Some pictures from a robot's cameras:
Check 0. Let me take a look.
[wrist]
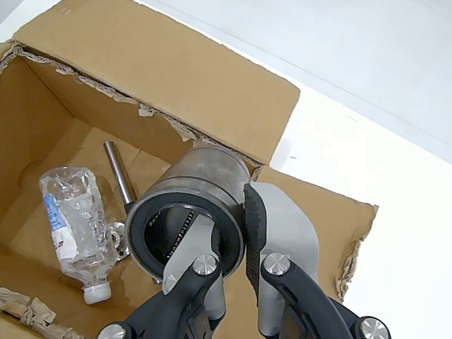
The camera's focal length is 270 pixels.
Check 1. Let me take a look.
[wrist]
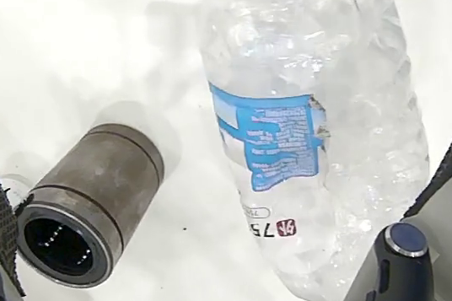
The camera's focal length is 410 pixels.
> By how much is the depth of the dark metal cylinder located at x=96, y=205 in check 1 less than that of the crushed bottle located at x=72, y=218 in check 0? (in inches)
6.1 in.
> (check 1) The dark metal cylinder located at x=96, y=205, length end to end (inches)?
3.2 in.
